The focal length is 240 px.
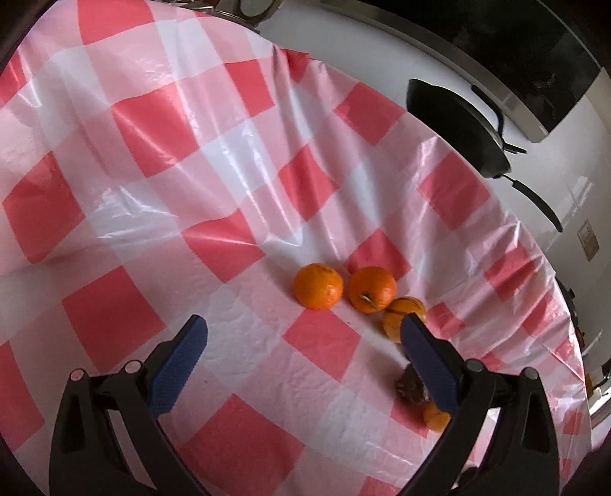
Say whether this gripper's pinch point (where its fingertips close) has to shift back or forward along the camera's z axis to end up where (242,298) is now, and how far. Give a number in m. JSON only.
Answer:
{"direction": "forward", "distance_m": 0.037}

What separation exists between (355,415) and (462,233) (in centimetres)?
18.7

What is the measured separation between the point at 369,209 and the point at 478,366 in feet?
0.61

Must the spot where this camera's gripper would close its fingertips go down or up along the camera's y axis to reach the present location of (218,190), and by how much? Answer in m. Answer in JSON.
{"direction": "up", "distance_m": 0.081}

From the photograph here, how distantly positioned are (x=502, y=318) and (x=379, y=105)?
264mm

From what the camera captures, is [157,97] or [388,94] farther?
[388,94]

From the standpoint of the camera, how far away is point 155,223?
14.8 cm

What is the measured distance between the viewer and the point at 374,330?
0.21 meters

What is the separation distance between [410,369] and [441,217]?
14.3 centimetres

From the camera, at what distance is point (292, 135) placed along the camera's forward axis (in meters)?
0.21

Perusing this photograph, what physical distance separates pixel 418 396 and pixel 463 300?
0.12m

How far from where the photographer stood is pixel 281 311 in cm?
17.7

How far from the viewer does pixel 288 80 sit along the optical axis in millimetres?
200

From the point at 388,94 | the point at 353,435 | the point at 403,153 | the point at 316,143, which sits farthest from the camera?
the point at 388,94

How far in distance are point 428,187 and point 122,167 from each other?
24.8 centimetres

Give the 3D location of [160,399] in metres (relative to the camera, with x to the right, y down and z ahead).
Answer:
(-0.049, 0.050, 0.057)

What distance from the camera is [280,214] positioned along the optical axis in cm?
21.6

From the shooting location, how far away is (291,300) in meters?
0.19

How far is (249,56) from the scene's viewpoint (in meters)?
0.16

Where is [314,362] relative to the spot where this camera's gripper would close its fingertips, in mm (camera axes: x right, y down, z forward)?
(8, 46, 29)

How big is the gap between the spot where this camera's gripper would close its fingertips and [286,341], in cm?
4.5

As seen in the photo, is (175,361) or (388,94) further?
(388,94)

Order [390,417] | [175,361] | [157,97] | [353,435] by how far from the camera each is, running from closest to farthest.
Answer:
[175,361] → [157,97] → [353,435] → [390,417]

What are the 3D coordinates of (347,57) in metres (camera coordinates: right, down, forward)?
(0.150, -0.689, 0.615)

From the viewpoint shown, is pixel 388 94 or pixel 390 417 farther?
pixel 388 94

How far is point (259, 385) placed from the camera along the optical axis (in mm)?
128

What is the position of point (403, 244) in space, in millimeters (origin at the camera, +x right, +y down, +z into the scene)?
(99, -7, 224)
